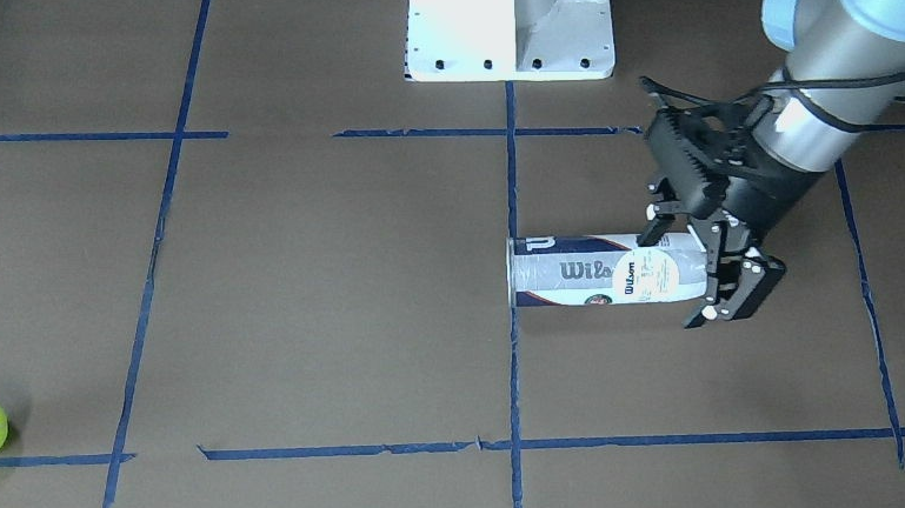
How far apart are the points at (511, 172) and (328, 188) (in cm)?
21.4
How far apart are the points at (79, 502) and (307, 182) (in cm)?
41.8
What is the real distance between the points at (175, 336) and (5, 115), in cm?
38.4
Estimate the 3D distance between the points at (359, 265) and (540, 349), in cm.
22.8
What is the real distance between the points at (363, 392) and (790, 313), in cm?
47.5
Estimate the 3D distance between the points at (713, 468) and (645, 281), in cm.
20.6
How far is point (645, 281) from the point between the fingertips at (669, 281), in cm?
12.9
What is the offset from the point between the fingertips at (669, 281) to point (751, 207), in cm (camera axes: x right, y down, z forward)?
4.8, -4.6, -11.5
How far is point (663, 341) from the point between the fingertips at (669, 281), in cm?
17.2
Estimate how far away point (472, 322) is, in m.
0.885
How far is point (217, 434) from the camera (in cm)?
82.1
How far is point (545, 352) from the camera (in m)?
0.879
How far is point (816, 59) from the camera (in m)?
0.528
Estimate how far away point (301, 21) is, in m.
1.052
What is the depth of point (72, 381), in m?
0.842
